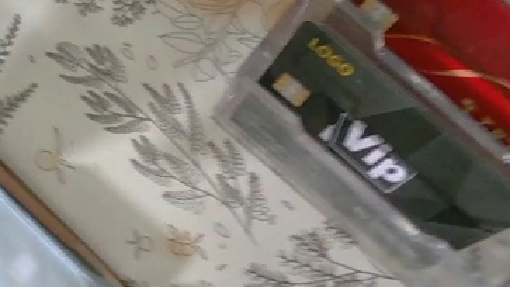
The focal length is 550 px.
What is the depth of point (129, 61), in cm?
21.6
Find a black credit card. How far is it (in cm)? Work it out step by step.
Position in the image: (351, 106)
Edge pixels: (283, 50), (500, 231)
Span in pixels = sqrt((500 - 283)**2 + (231 - 50)**2) = 283 px
Real span ~ 8.8 cm
Distance from the camera = focal length * real span / span in pixels = 550 * 8.8 / 283 = 17.1 cm
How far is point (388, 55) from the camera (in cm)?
15.8
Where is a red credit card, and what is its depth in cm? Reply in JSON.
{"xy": [495, 64], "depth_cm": 15.4}
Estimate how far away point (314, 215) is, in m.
0.211
